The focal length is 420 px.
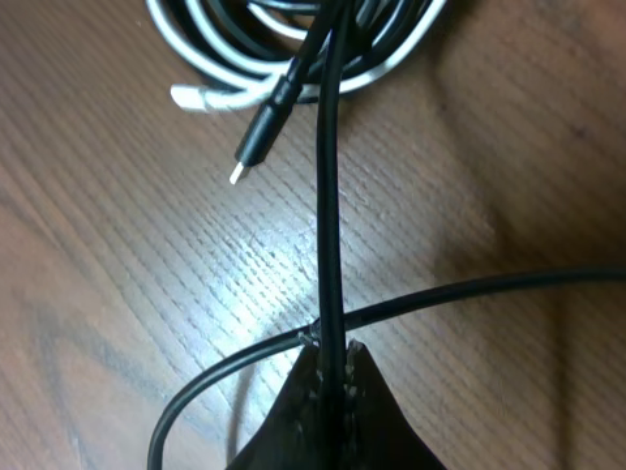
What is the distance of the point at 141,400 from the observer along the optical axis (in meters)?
0.181

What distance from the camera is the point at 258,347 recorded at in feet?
0.516

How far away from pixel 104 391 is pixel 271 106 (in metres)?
0.148

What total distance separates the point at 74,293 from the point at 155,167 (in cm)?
7.0

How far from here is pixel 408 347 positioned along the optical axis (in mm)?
139

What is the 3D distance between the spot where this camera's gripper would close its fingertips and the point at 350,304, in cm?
5.1

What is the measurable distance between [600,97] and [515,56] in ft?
0.083

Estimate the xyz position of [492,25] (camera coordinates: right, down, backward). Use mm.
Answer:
(52, -61, -120)

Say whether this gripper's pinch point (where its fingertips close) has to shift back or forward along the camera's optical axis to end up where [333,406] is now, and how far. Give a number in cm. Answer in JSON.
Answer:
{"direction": "back", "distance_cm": 2.6}

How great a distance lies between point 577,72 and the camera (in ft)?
0.374

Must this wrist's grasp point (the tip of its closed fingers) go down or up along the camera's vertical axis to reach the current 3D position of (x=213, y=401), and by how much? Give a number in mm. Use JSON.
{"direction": "down", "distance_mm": 31}

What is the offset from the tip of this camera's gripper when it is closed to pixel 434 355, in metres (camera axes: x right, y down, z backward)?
(0.037, 0.005, -0.041)

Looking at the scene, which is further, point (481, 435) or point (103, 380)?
point (103, 380)

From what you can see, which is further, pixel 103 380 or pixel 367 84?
pixel 103 380

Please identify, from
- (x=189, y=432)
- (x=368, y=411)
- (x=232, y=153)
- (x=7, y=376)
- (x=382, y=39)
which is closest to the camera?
(x=368, y=411)

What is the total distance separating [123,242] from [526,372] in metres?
0.155

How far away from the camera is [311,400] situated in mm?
69

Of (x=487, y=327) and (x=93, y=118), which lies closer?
(x=487, y=327)

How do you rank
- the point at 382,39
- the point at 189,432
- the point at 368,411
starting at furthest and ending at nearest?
1. the point at 189,432
2. the point at 382,39
3. the point at 368,411

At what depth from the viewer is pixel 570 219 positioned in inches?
4.67

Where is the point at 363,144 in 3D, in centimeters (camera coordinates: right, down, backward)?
(1.6, -2.9, -13.6)

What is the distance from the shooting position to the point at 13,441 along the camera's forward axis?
8.35 inches

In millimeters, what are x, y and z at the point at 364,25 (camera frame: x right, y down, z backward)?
(15, -61, -123)

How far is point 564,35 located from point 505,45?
0.015m

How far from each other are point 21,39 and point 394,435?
0.692 feet

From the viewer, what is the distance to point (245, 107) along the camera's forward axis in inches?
5.86

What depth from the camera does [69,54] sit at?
0.564 feet
